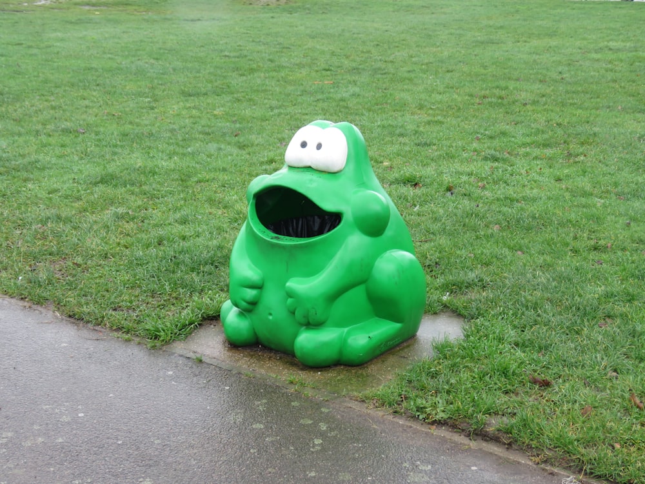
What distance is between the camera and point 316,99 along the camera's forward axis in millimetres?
11523

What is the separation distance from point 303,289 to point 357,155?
2.72 feet

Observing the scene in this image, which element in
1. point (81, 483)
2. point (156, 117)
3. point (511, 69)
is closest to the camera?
point (81, 483)

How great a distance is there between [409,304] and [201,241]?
7.16 ft

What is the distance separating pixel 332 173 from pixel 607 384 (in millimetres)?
1787

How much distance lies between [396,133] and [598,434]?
661 cm

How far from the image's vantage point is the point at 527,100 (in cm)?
1109

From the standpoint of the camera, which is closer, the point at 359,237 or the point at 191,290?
the point at 359,237

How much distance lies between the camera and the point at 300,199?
410 cm

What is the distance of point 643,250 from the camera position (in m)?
5.16

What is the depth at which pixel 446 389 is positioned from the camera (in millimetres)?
3352

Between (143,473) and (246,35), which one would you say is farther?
(246,35)

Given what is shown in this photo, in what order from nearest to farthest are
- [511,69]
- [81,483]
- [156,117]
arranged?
1. [81,483]
2. [156,117]
3. [511,69]

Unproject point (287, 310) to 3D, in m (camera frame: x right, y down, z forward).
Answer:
(-0.19, 0.37, 3.62)

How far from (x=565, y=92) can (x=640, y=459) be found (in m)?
10.1

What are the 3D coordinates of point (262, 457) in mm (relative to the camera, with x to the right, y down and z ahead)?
(-267, 952, 2938)

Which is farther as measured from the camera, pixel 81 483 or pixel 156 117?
pixel 156 117

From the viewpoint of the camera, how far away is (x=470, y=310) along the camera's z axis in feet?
13.9

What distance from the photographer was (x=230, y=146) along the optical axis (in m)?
8.52

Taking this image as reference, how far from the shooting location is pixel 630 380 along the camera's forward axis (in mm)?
3367

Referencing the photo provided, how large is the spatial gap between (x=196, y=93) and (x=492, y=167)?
631 centimetres

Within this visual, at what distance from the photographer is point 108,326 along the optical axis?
165 inches

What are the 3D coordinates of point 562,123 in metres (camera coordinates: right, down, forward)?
(3.46, -1.71, 9.59)
